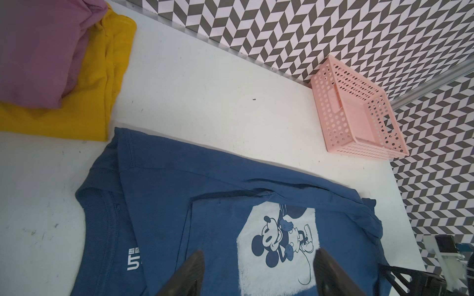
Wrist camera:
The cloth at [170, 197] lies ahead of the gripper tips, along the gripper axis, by 123 millimetres.
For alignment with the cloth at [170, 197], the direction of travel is left.
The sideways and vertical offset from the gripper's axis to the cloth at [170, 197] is 108 millimetres to the left and 71 millimetres down.
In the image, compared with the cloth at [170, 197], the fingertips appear lower.
